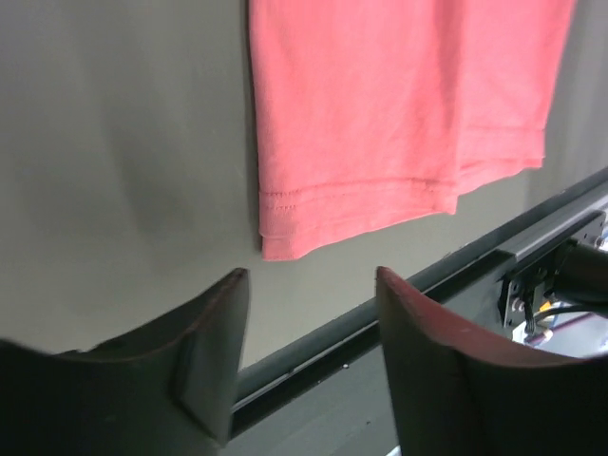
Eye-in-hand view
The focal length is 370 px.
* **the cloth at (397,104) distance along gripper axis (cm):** 9.7
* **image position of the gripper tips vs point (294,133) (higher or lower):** lower
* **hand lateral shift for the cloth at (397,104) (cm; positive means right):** +4.5
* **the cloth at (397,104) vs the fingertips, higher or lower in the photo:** higher
